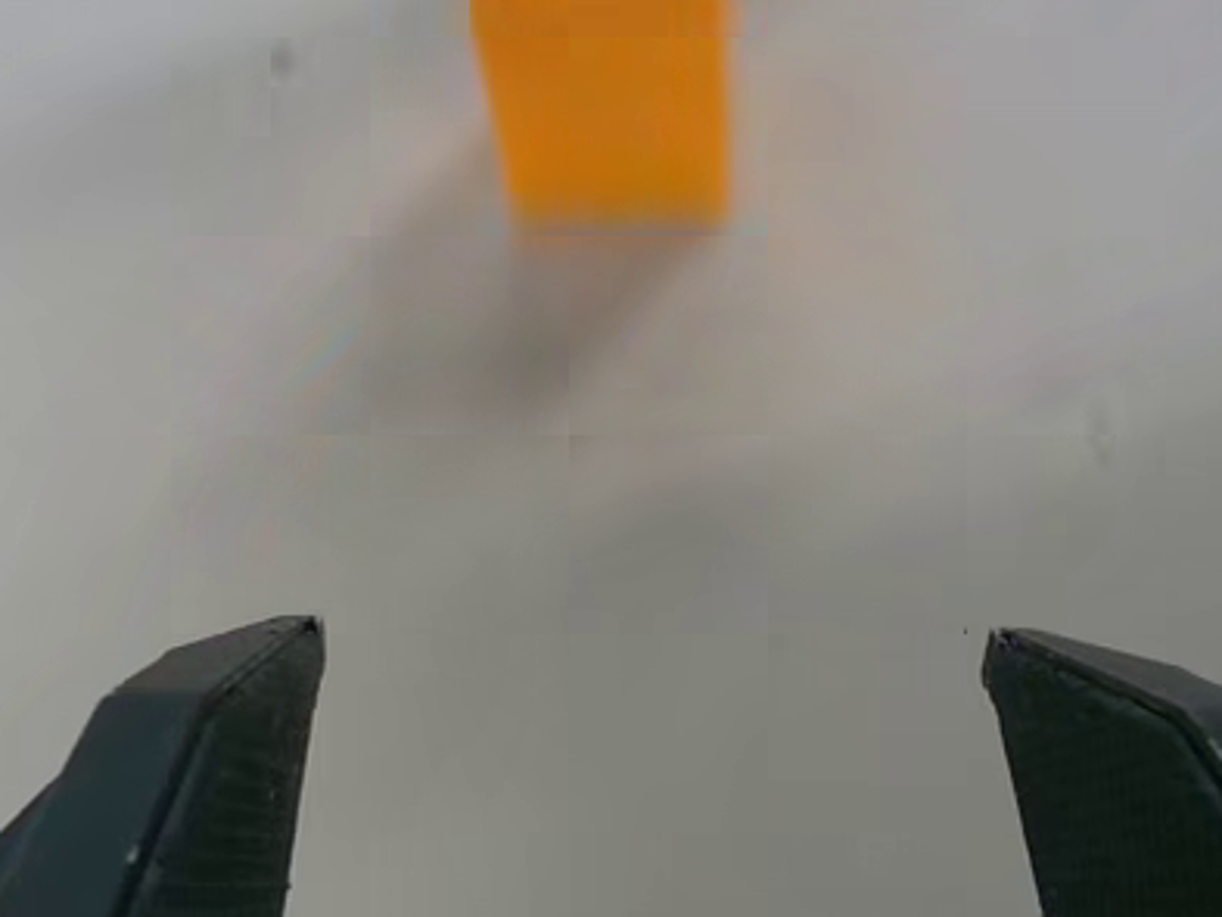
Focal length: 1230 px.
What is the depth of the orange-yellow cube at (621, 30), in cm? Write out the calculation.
True size: about 3.4 cm
Opposite edges: (469, 28), (727, 32)
Size in pixels = sqrt((727 - 469)^2 + (32 - 28)^2) = 258 px
Distance from the camera = focal length * true size / size in pixels = 1230 * 3.4 / 258 = 16.2 cm
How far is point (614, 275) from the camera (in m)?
0.183
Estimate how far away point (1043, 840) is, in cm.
9.4
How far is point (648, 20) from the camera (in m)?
0.159
